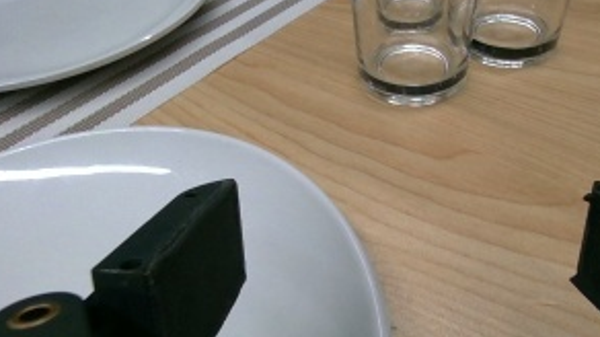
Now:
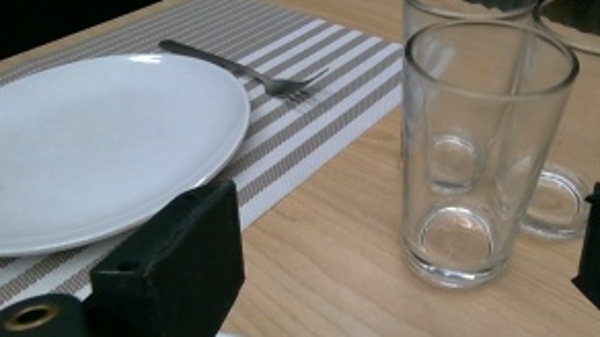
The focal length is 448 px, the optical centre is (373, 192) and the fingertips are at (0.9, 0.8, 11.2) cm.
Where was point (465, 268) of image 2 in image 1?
[420, 87]
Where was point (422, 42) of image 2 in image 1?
out of view
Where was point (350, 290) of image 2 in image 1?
[307, 114]
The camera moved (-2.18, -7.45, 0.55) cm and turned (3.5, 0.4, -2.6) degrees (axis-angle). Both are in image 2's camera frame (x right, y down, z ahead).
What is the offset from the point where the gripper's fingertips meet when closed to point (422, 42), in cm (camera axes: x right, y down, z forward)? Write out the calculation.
Match in image 1: out of view, so can't triangulate
Depth: about 17.6 cm
Right of the camera = (x - centre x) * depth / focal length = (422 - 373) * 17.6 / 448 = 1.9 cm
Down from the camera = (y - centre y) * depth / focal length = (42 - 192) * 17.6 / 448 = -5.9 cm
From the fingertips = (right, down, depth) - fingertips = (1.9, -5.9, 17.6) - (0.9, 0.8, 11.2) = (1.0, -6.7, 6.4) cm
Between the fingers? no
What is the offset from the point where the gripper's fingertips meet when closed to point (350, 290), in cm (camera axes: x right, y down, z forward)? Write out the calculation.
Match in image 1: (307, 114)
Lens distortion: small
Without the rotation = (307, 114) rotated by (-3.5, -0.4, 2.6) degrees = (307, 139)
Parallax in y = 139 - 290 = -151 px
Pixels from centre = 139 - 192 = -53 px
Depth = (focal length * move down - pixels from centre * move ahead) / parallax = (448 * (-7.45) - (-53) * 0.55) / (-151) = (-3337.6 - (-29.15)) / (-151) = -3308.45 / (-151) = 21.9 cm
Right of the camera = (x - centre x) * depth / focal length = (350 - 373) * 21.9 / 448 = -1.1 cm
Down from the camera = (y - centre y) * depth / focal length = (290 - 192) * 21.9 / 448 = 4.8 cm
From the fingertips = (right, down, depth) - fingertips = (-1.1, 4.8, 21.9) - (0.9, 0.8, 11.2) = (-2.0, 4.0, 10.7) cm
Between the fingers? no
